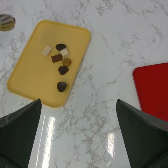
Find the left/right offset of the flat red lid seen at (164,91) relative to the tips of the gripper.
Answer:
10.1 inches to the right.
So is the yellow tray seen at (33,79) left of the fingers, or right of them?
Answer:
Left.
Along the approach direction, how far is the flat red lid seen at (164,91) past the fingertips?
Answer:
Approximately 6.5 inches.
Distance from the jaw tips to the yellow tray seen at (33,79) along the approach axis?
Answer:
Approximately 9.5 inches.
